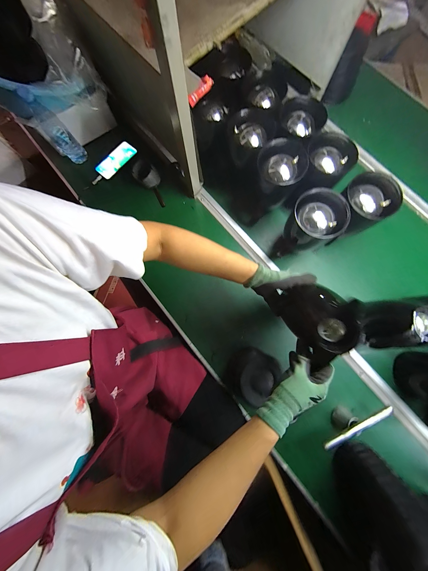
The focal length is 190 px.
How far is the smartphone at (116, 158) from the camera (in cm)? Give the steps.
Edge pixels: (100, 175), (131, 145)
Physical size across the line of sight ≈ 16.2 cm
Size in the image = sqrt((131 - 100)^2 + (175 - 145)^2) = 43 px
Depth = focal length * physical size / size in the image = 190 * 16.2 / 43 = 71.6 cm
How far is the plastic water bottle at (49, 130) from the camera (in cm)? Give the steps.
Edge pixels: (18, 90), (85, 162)
Physical size across the line of sight ≈ 32.2 cm
Size in the image = sqrt((85 - 18)^2 + (162 - 90)^2) = 98 px
Depth = focal length * physical size / size in the image = 190 * 32.2 / 98 = 62.4 cm
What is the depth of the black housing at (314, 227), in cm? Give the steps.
Edge pixels: (319, 188), (280, 258)
Physical size across the line of sight ≈ 23.4 cm
Size in the image = sqrt((319 - 280)^2 + (258 - 188)^2) = 80 px
Depth = focal length * physical size / size in the image = 190 * 23.4 / 80 = 55.6 cm
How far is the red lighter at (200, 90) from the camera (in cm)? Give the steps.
Edge pixels: (210, 77), (189, 106)
Physical size across the line of sight ≈ 7.4 cm
Size in the image = sqrt((210 - 189)^2 + (106 - 77)^2) = 36 px
Depth = focal length * physical size / size in the image = 190 * 7.4 / 36 = 39.1 cm
